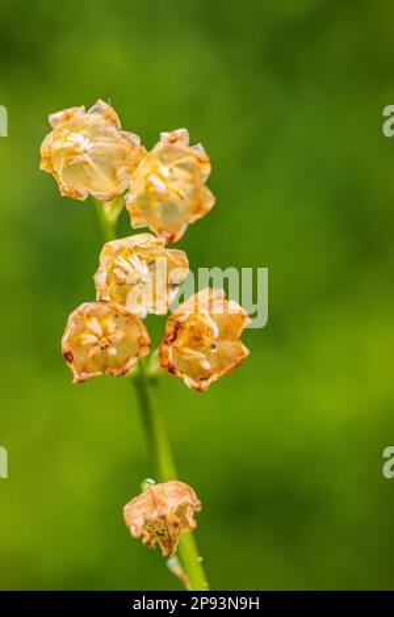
Quick question, how long is the cluster of dried flowers? -> Approx. 3.4 centimeters
depth of the green plant stem -> Approx. 12.3 centimeters
How far does the translucent flower capsule at <170, 187> lie from the point of view of this shot? -> Approx. 12.0 centimeters
